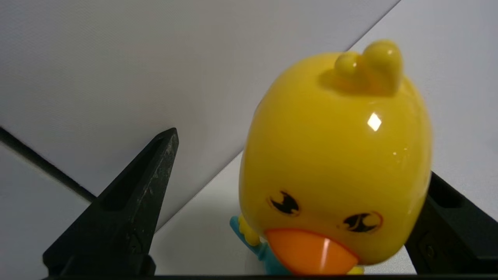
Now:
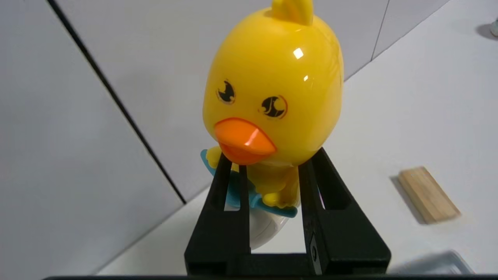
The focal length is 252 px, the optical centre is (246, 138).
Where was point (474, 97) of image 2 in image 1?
out of view
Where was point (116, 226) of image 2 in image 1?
out of view
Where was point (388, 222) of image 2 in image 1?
out of view
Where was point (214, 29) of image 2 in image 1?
out of view
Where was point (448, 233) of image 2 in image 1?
out of view
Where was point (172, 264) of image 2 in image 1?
out of view
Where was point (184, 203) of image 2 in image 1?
hidden
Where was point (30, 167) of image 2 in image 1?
out of view
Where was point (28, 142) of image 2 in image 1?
out of view
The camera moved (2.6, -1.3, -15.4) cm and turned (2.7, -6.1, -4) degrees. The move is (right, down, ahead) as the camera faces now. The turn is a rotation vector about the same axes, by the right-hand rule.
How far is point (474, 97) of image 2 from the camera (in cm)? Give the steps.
In image 1: out of view, so can't triangulate
Depth by eye ≈ 36.3 cm
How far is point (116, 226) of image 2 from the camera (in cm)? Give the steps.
In image 1: out of view, so can't triangulate
Depth by eye ≈ 25.7 cm
